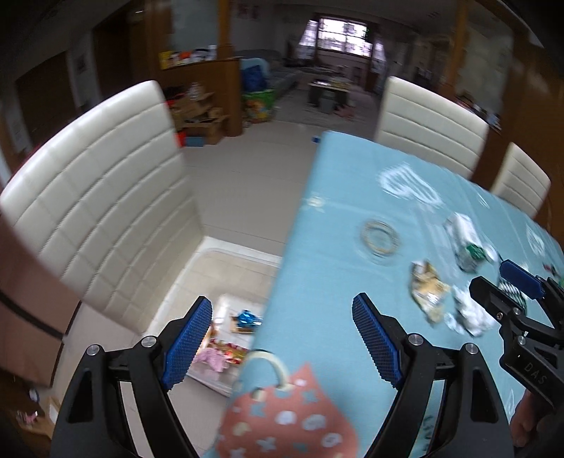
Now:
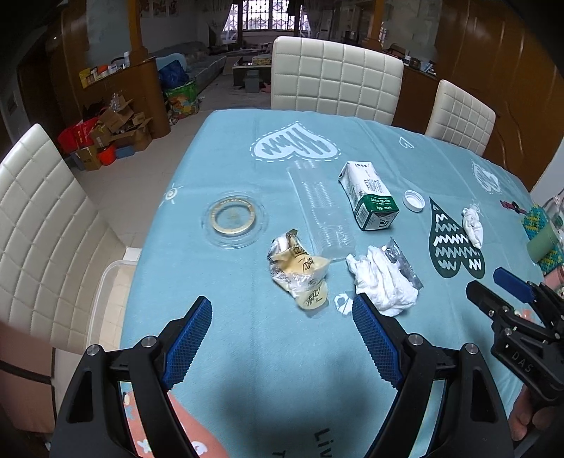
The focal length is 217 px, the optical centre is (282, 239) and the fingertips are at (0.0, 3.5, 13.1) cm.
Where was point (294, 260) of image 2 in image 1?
[429, 283]
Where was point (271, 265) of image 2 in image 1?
[413, 283]
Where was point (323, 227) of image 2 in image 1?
[443, 261]
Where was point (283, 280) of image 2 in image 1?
[420, 296]
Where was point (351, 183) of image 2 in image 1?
[457, 231]
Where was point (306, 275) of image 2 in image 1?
[437, 296]
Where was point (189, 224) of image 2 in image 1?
[340, 236]
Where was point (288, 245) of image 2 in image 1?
[426, 270]
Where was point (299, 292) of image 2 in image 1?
[430, 308]
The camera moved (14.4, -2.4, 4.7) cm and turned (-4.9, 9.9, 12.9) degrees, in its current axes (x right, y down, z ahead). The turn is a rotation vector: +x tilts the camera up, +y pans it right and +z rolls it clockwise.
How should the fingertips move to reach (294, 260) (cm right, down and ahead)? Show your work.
Same point in image 1: (429, 283)
Lens distortion: too large to triangulate
Depth by eye ≈ 21.6 cm
Right of the camera = (x − centre x) × depth ÷ focal length = (294 − 282) × 21.6 ÷ 217 = 1.2 cm
Down from the camera = (y − centre y) × depth ÷ focal length = (260 − 239) × 21.6 ÷ 217 = 2.1 cm
From the fingertips = (right, down, depth) − fingertips = (1.2, 2.1, 21.6) − (0.0, 3.5, 13.1) = (1.2, -1.4, 8.5) cm
Would closing now pinch that exact spot? no
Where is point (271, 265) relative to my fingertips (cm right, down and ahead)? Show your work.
Same point in image 1: (413, 283)
Lens distortion: too large to triangulate
Depth by eye ≈ 21.9 cm
Right of the camera = (x − centre x) × depth ÷ focal length = (271 − 282) × 21.9 ÷ 217 = -1.1 cm
Down from the camera = (y − centre y) × depth ÷ focal length = (265 − 239) × 21.9 ÷ 217 = 2.6 cm
From the fingertips = (right, down, depth) − fingertips = (-1.1, 2.6, 21.9) − (0.0, 3.5, 13.1) = (-1.1, -0.9, 8.8) cm
Would closing now pinch that exact spot? no
